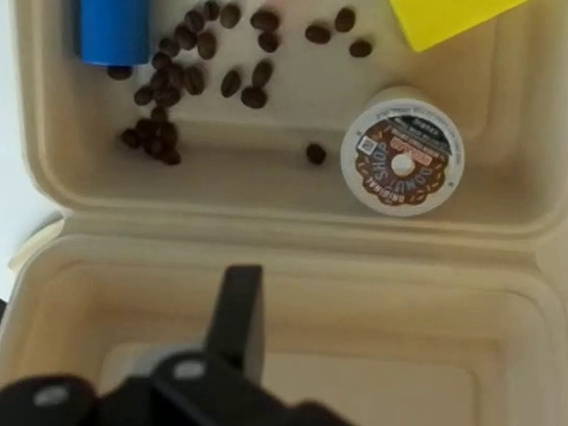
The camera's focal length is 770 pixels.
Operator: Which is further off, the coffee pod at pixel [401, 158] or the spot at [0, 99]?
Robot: The spot at [0, 99] is further.
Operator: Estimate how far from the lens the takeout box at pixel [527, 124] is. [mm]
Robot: Depth: 340 mm.
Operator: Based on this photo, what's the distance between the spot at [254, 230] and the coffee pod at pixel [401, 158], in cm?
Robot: approx 7.1 cm
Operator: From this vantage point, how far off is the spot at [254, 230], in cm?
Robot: The spot at [254, 230] sits about 33.3 cm away.
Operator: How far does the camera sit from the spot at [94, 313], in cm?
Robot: Approximately 34.6 cm.
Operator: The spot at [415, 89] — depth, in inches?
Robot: I'd say 13.5 in.
